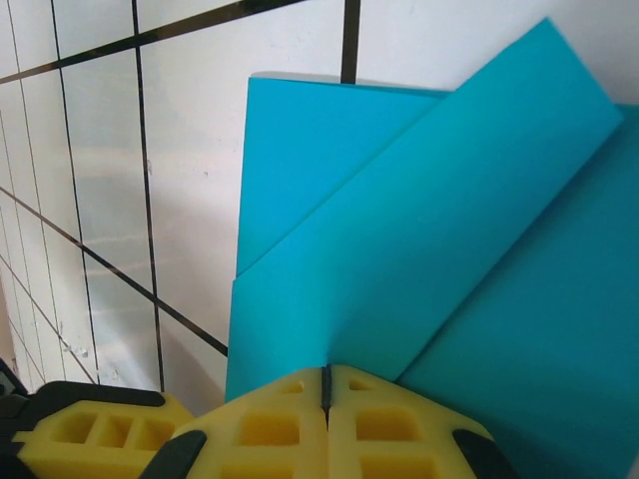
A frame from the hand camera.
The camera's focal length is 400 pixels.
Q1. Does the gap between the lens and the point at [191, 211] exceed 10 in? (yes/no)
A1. No

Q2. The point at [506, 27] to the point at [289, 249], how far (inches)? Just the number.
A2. 2.4

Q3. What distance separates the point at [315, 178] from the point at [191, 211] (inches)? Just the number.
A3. 2.4

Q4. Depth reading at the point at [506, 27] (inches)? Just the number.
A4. 2.2

